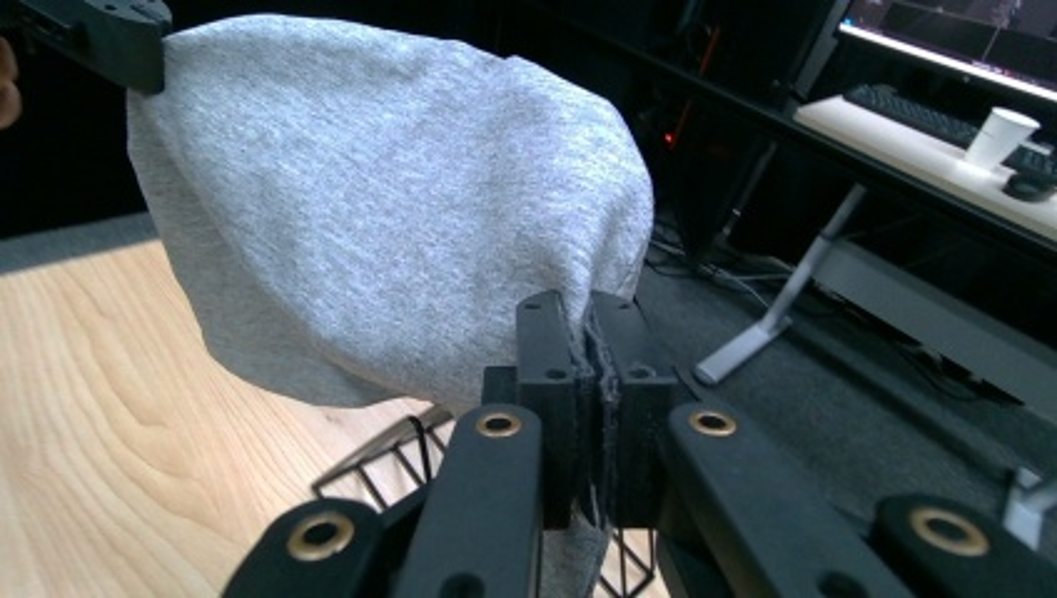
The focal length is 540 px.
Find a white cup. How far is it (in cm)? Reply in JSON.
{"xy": [998, 138], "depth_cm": 97.1}
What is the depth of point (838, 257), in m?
1.469
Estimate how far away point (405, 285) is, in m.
0.161
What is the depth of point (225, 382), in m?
0.428
